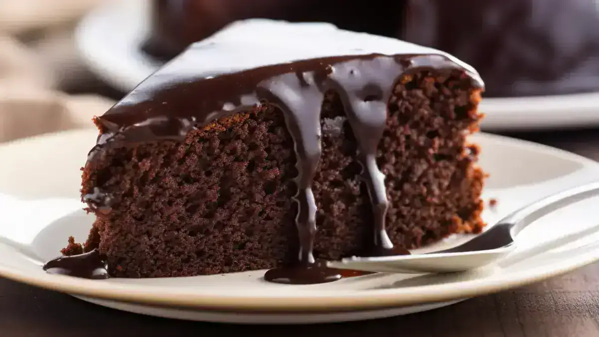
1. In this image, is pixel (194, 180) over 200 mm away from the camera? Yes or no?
Yes.
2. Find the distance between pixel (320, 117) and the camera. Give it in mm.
288 mm.
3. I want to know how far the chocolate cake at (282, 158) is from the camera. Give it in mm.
287 mm.
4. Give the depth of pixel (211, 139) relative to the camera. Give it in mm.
278 mm.
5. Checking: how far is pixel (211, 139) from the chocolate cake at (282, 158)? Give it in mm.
20 mm.
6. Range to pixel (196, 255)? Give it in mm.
286 mm.
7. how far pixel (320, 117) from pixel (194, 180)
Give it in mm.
37 mm.
